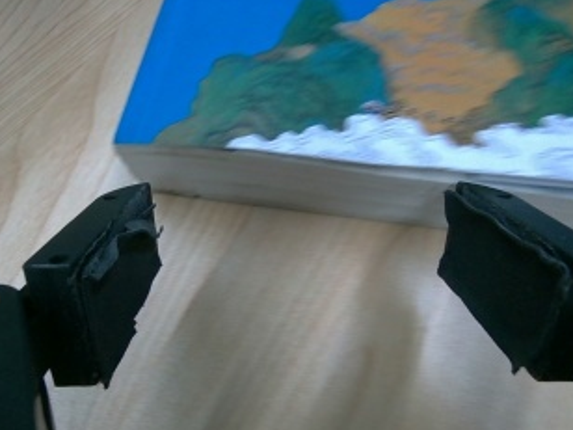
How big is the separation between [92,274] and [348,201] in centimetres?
7.5

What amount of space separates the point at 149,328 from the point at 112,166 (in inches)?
2.19

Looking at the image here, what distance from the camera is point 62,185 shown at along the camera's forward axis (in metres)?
0.129

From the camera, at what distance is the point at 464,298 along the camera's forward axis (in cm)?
9.1

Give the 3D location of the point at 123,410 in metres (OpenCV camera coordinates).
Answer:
(-0.043, 0.051, 0.103)

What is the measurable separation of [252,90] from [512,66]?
6.8cm

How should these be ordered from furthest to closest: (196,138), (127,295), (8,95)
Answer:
1. (8,95)
2. (196,138)
3. (127,295)

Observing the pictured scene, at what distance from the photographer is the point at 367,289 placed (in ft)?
0.389

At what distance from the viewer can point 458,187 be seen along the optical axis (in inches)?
3.57

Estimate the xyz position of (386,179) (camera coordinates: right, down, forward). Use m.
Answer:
(0.024, -0.008, 0.098)

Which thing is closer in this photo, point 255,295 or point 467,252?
point 467,252

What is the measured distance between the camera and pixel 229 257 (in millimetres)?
121

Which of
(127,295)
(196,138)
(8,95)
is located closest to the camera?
(127,295)

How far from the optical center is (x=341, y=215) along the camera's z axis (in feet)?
0.416

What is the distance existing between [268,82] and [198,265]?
5.6cm

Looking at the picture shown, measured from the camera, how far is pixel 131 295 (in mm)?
82

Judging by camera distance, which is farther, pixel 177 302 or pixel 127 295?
pixel 177 302

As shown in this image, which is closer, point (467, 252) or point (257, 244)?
point (467, 252)

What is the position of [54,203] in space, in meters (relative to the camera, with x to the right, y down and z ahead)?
(-0.074, -0.004, 0.127)

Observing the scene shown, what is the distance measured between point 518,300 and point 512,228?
1.4cm

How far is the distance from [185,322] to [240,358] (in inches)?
0.73

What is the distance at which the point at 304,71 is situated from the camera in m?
0.105

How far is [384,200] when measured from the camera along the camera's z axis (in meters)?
0.114
